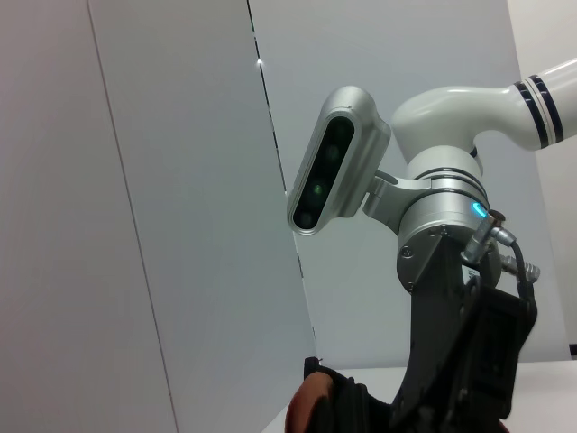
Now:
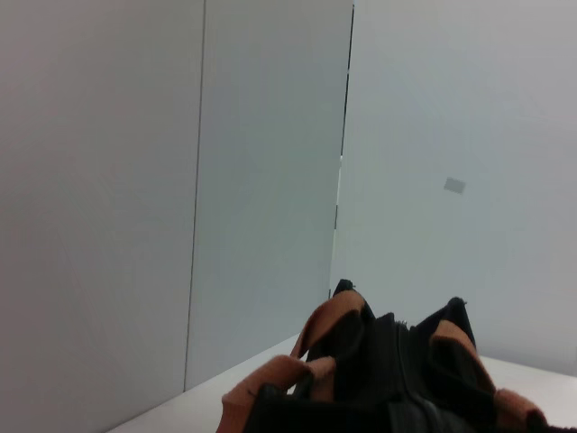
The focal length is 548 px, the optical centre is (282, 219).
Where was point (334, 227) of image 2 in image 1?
[300, 273]
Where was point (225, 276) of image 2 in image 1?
[202, 363]
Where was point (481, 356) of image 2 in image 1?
hidden
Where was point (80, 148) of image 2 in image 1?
[11, 292]
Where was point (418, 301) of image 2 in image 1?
[401, 324]
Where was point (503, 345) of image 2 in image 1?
hidden
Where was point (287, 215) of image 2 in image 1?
[249, 278]
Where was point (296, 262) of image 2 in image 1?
[271, 322]
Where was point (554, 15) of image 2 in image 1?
[447, 23]
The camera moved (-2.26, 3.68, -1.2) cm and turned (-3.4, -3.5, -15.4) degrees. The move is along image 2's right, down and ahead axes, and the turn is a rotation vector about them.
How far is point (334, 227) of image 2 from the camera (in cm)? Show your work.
Match in image 1: (300, 273)
Lens distortion: small
Corrected for the turn = (300, 273) rotated by (3.4, 3.5, 15.4) degrees = (322, 248)
Parallax in y = 248 - 227 = 21 px
Pixels from centre = 248 - 219 = 29 px
Depth = (focal length * move down - pixels from centre * move ahead) / parallax = (548 * 3.68 - 29 * (-1.2)) / 21 = (2016.64 - (-34.8)) / 21 = 2051.44 / 21 = 97.7 cm
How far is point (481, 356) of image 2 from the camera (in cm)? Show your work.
Match in image 1: hidden, so can't triangulate
Estimated depth ≈ 89.3 cm
